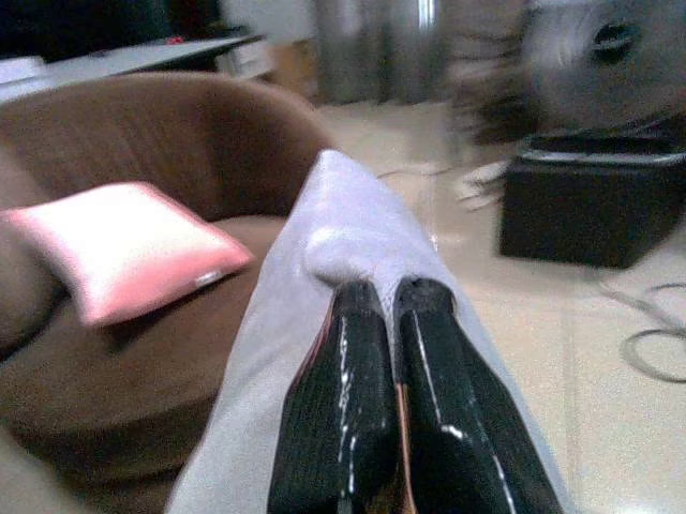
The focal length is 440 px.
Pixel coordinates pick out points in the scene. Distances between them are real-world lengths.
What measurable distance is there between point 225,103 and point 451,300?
3.235 feet

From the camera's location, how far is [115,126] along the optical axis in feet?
3.038

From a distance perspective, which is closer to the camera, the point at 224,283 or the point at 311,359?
the point at 311,359

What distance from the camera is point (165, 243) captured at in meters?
0.711

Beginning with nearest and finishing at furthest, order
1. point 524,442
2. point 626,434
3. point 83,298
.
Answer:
point 524,442
point 83,298
point 626,434

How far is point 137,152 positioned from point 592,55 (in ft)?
3.570

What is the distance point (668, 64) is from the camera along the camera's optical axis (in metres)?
1.014

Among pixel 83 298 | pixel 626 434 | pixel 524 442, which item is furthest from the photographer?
pixel 626 434

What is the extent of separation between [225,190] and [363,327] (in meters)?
0.990

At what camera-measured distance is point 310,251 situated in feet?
0.440

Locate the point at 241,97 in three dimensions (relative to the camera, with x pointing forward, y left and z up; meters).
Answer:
(0.960, 0.228, 0.344)

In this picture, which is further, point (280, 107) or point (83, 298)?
point (280, 107)

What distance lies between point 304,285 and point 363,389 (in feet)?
0.215

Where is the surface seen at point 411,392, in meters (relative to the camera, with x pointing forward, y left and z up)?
(0.067, -0.010, -0.021)

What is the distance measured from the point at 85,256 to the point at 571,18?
1.194 m

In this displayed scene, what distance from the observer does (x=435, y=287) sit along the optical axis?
8.9 centimetres

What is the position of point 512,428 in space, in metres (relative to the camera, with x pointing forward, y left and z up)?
(0.061, -0.023, -0.024)

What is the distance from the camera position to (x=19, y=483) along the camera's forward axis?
35.41 inches

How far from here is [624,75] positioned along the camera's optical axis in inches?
41.82

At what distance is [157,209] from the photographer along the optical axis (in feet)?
2.612

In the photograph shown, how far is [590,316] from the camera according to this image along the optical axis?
3.664 feet

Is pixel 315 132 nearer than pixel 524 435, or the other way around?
pixel 524 435
